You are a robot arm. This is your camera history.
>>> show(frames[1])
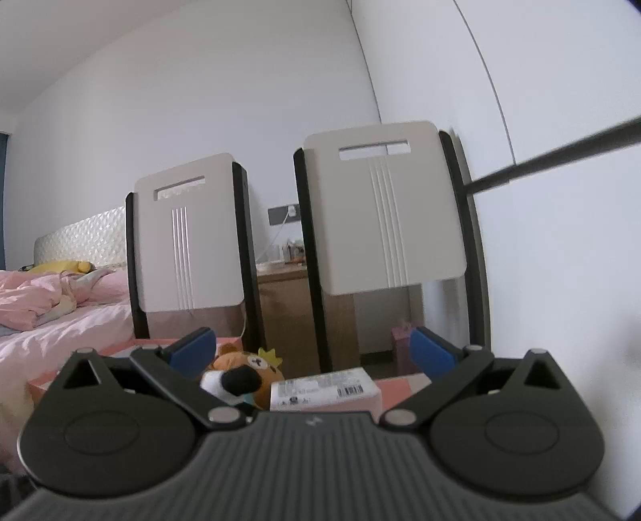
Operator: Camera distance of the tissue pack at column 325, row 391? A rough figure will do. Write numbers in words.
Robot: Thirty-five centimetres.
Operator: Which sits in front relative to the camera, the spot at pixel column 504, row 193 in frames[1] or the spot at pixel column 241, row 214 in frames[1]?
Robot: The spot at pixel column 504, row 193 in frames[1].
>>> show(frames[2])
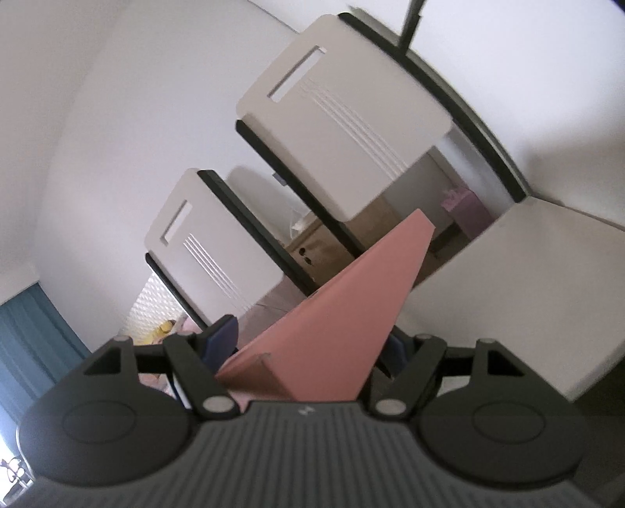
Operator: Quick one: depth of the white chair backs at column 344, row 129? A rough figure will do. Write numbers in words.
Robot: Fifty centimetres.
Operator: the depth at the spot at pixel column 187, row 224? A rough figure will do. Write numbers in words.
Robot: Sixty-six centimetres.
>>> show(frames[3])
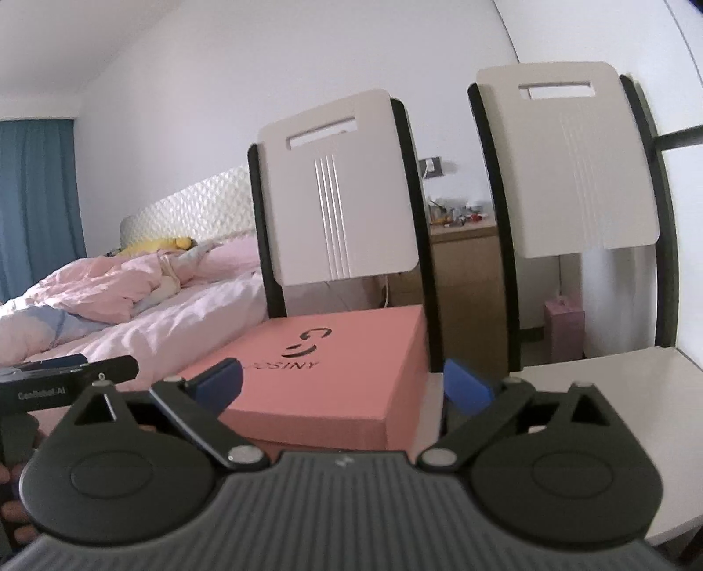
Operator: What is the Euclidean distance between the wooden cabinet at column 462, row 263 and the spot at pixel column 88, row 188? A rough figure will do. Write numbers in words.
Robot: Three hundred thirteen centimetres.
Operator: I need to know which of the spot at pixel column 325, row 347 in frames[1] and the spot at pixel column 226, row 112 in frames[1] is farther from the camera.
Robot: The spot at pixel column 226, row 112 in frames[1].
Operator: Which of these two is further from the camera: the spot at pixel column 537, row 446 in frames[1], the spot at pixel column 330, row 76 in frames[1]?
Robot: The spot at pixel column 330, row 76 in frames[1].
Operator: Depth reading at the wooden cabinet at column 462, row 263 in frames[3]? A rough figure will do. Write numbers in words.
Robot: Ninety-six centimetres.
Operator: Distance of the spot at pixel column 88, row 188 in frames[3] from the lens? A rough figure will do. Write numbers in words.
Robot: Two hundred twenty-seven centimetres.
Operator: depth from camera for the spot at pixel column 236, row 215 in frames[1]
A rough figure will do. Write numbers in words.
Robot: Sixty-one centimetres.
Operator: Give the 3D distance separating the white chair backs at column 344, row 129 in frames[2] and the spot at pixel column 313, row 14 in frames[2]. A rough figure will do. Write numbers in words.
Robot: Fifty-four centimetres.
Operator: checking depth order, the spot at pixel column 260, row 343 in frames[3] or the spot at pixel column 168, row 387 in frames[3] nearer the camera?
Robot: The spot at pixel column 168, row 387 in frames[3].
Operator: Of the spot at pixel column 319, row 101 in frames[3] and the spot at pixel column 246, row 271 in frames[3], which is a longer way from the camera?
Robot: The spot at pixel column 319, row 101 in frames[3].
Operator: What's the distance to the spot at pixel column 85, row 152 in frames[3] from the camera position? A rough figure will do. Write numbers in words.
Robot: Two hundred twenty-one centimetres.
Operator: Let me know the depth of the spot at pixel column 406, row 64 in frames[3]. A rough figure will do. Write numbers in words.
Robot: One hundred twenty-two centimetres.
